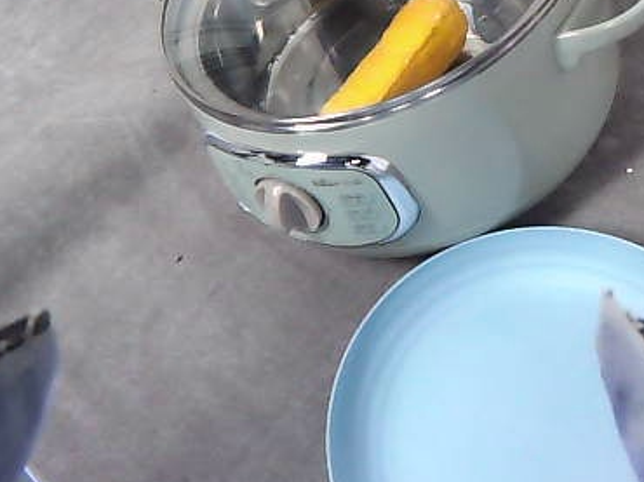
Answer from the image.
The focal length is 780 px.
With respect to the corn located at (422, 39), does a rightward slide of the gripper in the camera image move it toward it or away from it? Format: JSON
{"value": "toward it"}
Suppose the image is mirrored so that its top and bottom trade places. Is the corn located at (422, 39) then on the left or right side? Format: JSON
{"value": "right"}
